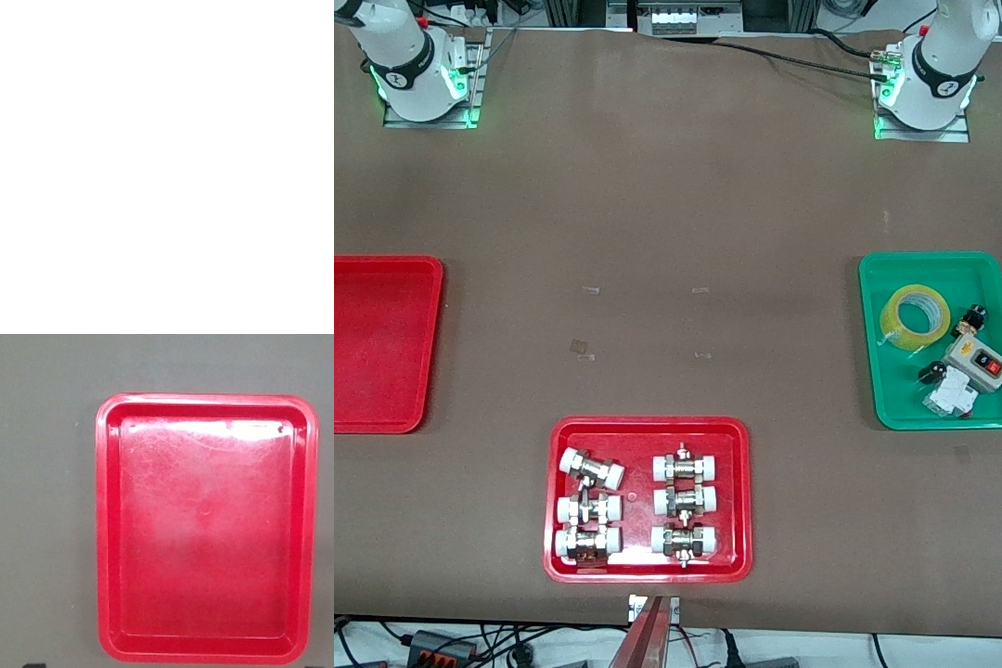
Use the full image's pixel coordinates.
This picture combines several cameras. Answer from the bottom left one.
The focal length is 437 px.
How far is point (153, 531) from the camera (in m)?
0.56
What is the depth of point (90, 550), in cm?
56.5
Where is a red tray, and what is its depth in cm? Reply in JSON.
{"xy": [204, 528], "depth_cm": 55.7}
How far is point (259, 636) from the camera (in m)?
0.57
